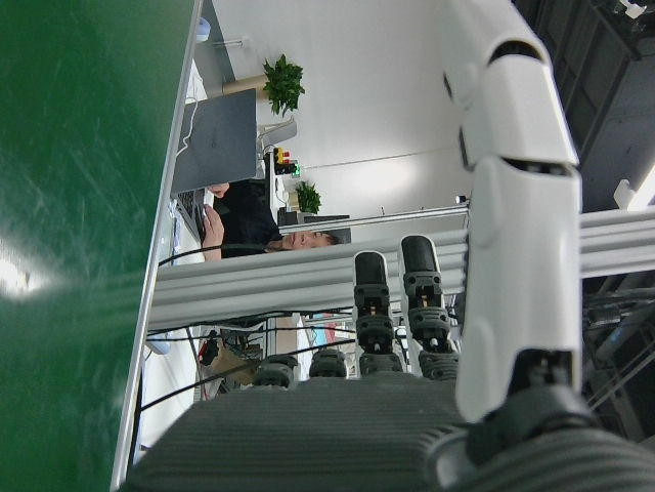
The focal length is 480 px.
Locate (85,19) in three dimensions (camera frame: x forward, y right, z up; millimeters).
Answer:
(282, -145, 137)

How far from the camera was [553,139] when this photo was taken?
81 millimetres

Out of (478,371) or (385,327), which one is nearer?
(478,371)

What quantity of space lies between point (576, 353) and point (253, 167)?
3.689 ft

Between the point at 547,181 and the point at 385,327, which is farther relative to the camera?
the point at 385,327

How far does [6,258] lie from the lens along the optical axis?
19.0cm

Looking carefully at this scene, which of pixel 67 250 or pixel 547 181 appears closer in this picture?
pixel 547 181

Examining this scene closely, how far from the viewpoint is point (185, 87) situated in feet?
1.631

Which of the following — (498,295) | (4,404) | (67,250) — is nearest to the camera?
(498,295)

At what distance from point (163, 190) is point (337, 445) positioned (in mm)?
350

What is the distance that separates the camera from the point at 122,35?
1.106 feet

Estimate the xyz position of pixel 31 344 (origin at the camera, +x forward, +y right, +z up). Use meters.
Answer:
(0.200, -0.126, -0.040)

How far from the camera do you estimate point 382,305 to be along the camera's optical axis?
225 millimetres

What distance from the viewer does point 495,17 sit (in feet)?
0.300

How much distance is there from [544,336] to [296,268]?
0.431 metres

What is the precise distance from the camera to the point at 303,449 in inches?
3.22

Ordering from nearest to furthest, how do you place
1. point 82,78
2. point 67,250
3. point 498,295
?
point 498,295 → point 67,250 → point 82,78

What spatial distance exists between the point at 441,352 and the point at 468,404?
12.3cm

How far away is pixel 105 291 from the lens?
0.896ft

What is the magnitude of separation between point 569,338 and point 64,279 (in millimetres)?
229

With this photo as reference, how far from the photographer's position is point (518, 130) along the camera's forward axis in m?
0.081

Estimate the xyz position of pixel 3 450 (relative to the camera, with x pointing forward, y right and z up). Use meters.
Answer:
(0.177, -0.122, -0.076)

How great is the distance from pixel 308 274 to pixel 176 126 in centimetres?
19.2
